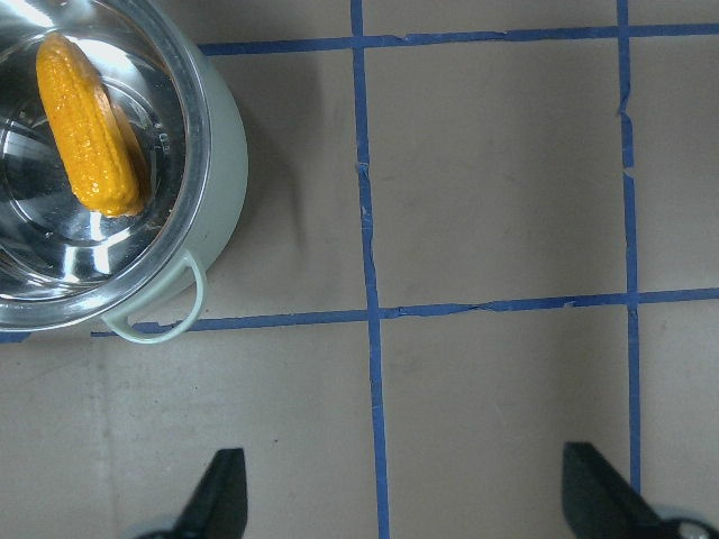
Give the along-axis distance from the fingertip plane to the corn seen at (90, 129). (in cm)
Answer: 22.2
